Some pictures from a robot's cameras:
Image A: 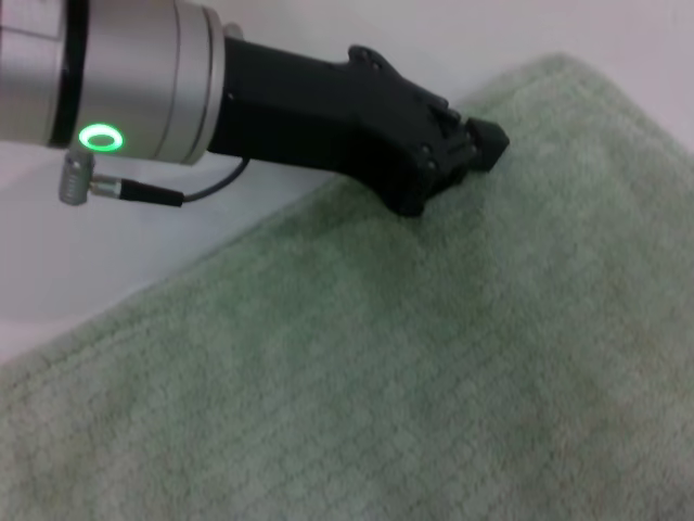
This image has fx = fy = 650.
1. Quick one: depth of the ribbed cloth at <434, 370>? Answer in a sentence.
From the viewpoint of this photo, the ribbed cloth at <434, 370> is 10.6 in away.
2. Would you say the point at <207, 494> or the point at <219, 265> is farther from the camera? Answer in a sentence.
As for the point at <207, 494> and the point at <219, 265>, the farther away is the point at <219, 265>.
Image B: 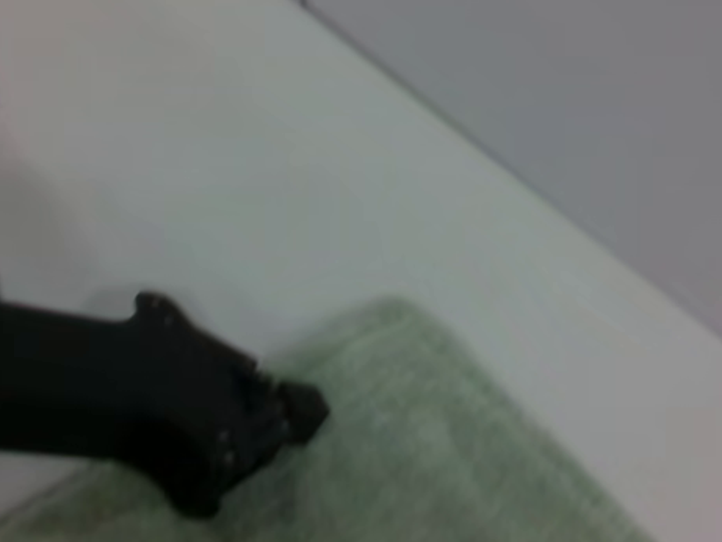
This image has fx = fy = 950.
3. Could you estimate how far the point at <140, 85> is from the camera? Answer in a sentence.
From the viewpoint of this photo, the point at <140, 85> is 20.5 in away.
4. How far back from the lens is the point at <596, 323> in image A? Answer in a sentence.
Along the camera's viewing axis, the point at <596, 323> in image A is 10.8 in out.
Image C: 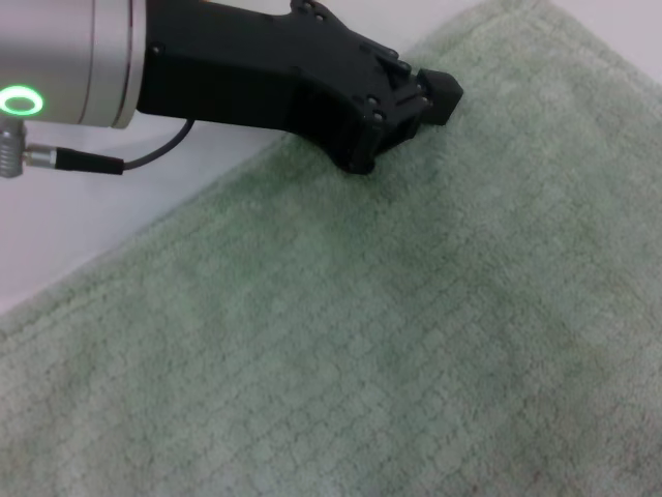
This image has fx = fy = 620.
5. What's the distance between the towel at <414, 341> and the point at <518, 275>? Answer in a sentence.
From the towel at <414, 341> to the point at <518, 275> it is 2.0 in.
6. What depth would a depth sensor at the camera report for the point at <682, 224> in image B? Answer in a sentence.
The depth at the point at <682, 224> in image B is 17.3 in.
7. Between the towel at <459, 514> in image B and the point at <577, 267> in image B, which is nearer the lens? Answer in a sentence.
The point at <577, 267> in image B and the towel at <459, 514> in image B differ in depth, and the closer of them is the towel at <459, 514> in image B.
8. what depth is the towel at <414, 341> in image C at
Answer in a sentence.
The depth of the towel at <414, 341> in image C is 9.6 in.
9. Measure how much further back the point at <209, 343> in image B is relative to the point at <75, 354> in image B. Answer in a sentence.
Compared with the point at <75, 354> in image B, the point at <209, 343> in image B is farther from the lens by 2.2 in.
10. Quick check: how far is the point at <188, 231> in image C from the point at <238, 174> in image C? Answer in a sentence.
Going straight from the point at <188, 231> in image C to the point at <238, 174> in image C covers 1.4 in.
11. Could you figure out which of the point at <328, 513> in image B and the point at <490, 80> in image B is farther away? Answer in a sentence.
From the camera's viewpoint, the farther of the point at <328, 513> in image B and the point at <490, 80> in image B is the point at <490, 80> in image B.
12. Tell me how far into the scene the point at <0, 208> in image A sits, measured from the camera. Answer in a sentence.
The distance between the camera and the point at <0, 208> in image A comes out to 13.0 in.
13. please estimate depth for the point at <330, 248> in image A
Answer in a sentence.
From where the picture was taken, the point at <330, 248> in image A is about 11.9 in away.
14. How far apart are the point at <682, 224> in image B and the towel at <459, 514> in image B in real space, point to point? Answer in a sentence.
From the point at <682, 224> in image B to the towel at <459, 514> in image B it is 7.0 in.
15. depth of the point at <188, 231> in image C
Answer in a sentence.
The estimated depth of the point at <188, 231> in image C from the camera is 10.9 in.
